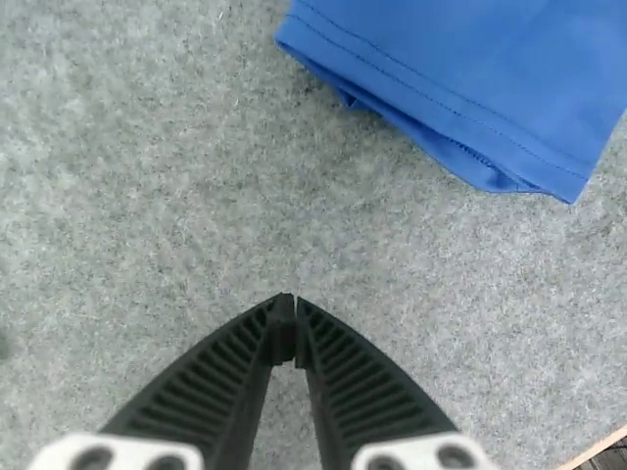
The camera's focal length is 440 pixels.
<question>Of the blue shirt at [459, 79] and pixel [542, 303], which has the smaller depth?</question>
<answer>Looking at the blue shirt at [459, 79] and pixel [542, 303], what sits nearer the lens is the blue shirt at [459, 79].</answer>
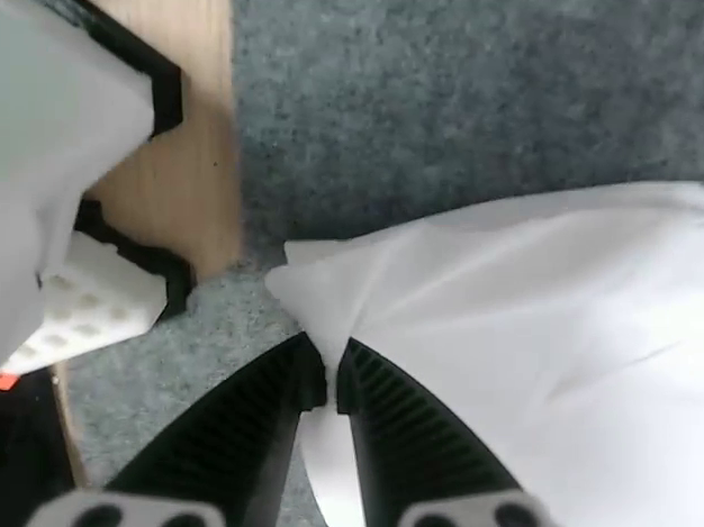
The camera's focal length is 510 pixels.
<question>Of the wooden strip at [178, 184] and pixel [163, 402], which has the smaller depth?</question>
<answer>Looking at the wooden strip at [178, 184] and pixel [163, 402], what sits nearer the lens is the wooden strip at [178, 184].</answer>
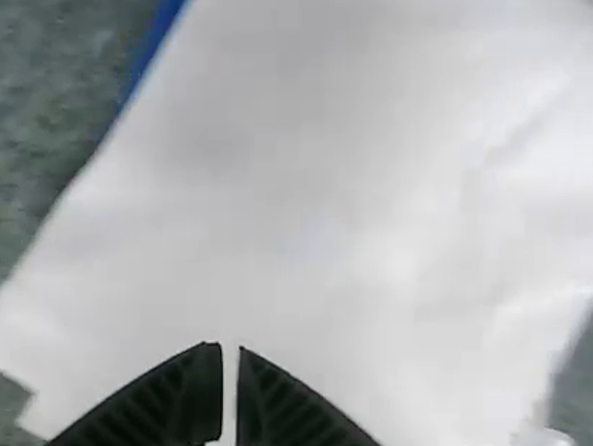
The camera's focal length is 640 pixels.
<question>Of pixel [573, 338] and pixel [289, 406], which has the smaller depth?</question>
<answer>Looking at pixel [573, 338] and pixel [289, 406], what sits nearer the lens is pixel [289, 406].</answer>
